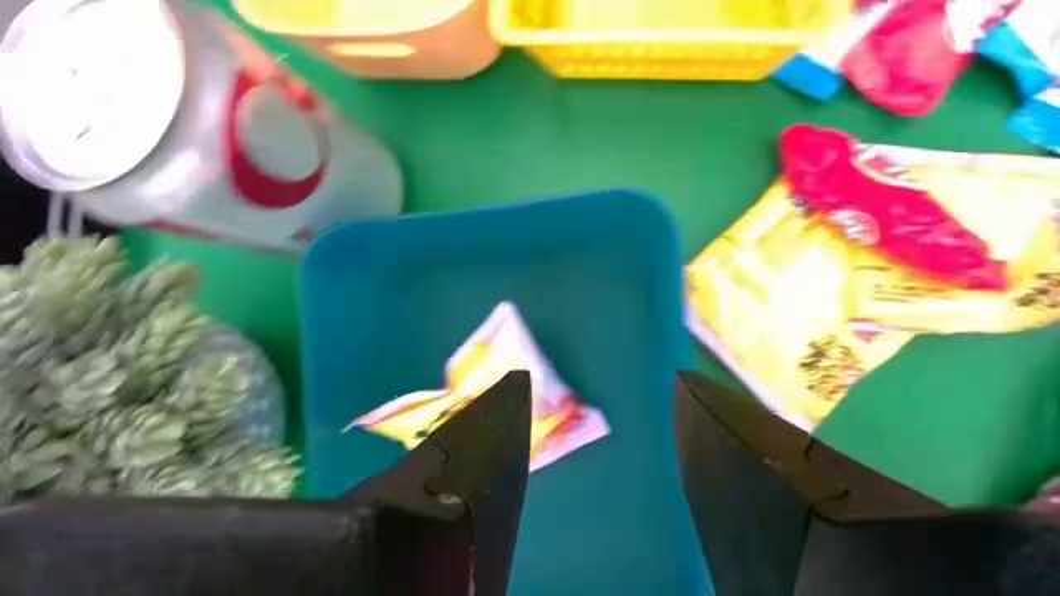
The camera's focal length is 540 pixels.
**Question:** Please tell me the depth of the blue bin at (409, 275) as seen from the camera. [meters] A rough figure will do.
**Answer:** 0.23

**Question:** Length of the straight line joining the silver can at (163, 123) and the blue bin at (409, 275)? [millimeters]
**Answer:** 114

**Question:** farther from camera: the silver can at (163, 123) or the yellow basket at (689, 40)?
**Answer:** yellow basket

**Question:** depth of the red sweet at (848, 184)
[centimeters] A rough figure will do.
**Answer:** 19

